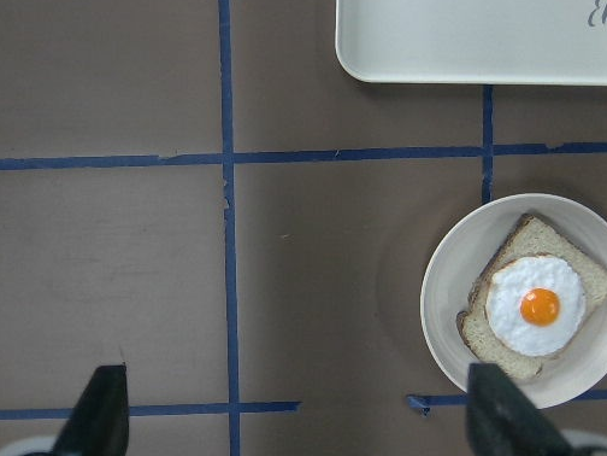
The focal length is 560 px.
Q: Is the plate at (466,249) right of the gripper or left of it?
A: I'd say right.
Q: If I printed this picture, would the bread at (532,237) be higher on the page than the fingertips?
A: Yes.
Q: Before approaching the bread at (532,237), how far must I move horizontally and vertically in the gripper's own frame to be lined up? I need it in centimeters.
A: You'd move 24.1 centimeters to the right and 3.4 centimeters down.
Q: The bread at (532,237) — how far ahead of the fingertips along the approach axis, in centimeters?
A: About 34.3 centimeters, forward only.
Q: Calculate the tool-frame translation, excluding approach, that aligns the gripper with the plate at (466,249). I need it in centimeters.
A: To line the gripper up with the plate at (466,249) in its own frame, it should move 18.7 centimeters to the right and 4.9 centimeters down.
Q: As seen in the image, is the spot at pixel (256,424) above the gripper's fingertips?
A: No.
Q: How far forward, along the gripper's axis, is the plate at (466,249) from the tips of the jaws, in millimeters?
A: Approx. 357 millimeters.
